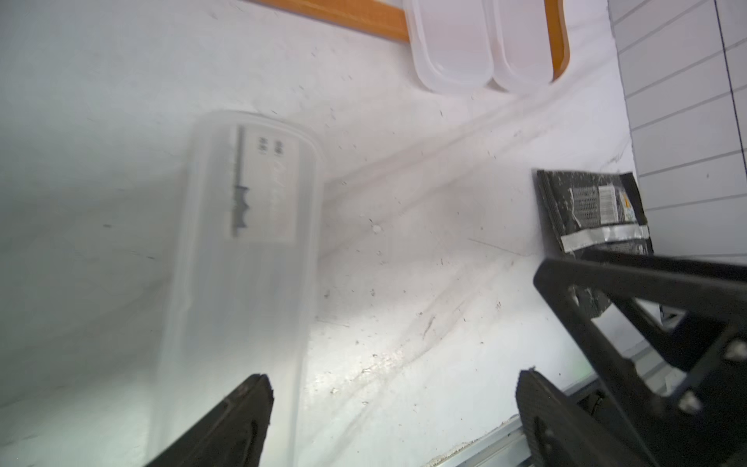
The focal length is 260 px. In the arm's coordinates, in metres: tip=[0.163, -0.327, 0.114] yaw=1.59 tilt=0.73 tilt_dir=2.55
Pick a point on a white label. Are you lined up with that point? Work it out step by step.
White label: at (608, 198)
Where the gripper would land if lowered straight down: (318, 326)
Offset right in the image: about 0.359 m
Offset up in the image: about 0.117 m
Image right, in the arm's axes = (cos(yaw), sin(yaw)) = (cos(1.59), sin(1.59)) = (-0.019, 1.000)
Image up, in the arm's axes = (-sin(yaw), cos(yaw)) = (-1.000, -0.019)
Move = offset right * image right + offset up * image up = 0.359 * (-0.019, 1.000) + 0.117 * (-1.000, -0.019) = (-0.124, 0.357) m
Target = tip + move = (0.163, -0.327) + (-0.124, 0.357) = (0.039, 0.030) m
Distance to move = sqrt((-0.124)^2 + 0.357^2) = 0.378 m
Lined up (within 0.02 m)? 0.378 >= 0.02, so no
